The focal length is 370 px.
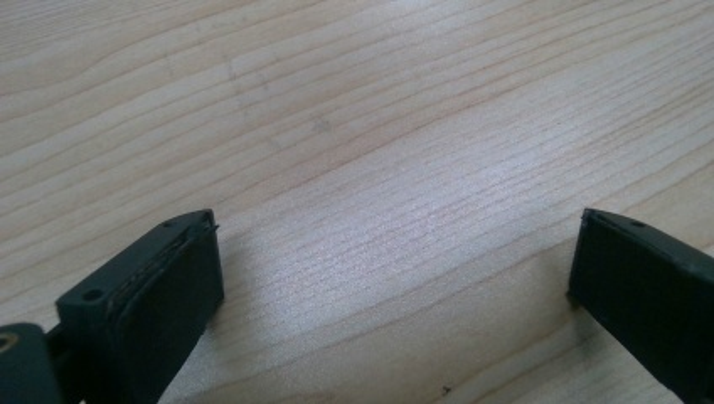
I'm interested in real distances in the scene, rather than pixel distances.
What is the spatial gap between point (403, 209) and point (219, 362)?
6.3 centimetres

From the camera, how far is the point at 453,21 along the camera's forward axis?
0.13 metres

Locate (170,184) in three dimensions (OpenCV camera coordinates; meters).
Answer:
(-0.056, -0.005, 0.109)

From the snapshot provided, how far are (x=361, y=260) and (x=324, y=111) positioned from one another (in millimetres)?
49

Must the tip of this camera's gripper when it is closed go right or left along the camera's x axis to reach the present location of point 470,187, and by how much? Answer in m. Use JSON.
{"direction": "right", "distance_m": 0.024}

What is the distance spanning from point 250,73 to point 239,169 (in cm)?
3.6

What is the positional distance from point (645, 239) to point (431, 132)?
0.06 m

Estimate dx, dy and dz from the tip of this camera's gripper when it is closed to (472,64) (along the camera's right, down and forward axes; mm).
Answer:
(29, -54, 10)

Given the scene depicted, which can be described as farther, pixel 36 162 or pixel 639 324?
pixel 36 162

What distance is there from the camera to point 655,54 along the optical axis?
0.12m

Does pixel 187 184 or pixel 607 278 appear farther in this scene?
pixel 187 184

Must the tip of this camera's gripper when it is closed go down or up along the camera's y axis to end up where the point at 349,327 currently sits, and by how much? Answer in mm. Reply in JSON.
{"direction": "down", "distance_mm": 25}

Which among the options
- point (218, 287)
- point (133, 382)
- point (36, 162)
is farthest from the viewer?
point (36, 162)

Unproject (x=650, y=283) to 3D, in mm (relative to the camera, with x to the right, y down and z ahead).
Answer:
(53, 15, 66)

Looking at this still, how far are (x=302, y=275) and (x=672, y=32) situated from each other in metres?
0.15

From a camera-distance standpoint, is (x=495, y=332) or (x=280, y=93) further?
(x=280, y=93)

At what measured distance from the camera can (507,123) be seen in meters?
0.12

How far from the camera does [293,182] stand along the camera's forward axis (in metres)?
0.11

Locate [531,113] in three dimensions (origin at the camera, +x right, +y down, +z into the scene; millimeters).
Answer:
(56, -28, 117)

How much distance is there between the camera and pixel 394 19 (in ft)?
0.43

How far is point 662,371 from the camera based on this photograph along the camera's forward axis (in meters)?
0.07

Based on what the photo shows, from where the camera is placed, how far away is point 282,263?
100 mm

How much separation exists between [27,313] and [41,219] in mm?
27

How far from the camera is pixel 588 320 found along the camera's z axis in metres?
0.09

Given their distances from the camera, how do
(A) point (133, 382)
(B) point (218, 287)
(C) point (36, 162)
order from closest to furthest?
(A) point (133, 382) < (B) point (218, 287) < (C) point (36, 162)

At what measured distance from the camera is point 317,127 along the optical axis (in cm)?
11.5

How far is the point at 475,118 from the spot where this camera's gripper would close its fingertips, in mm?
44
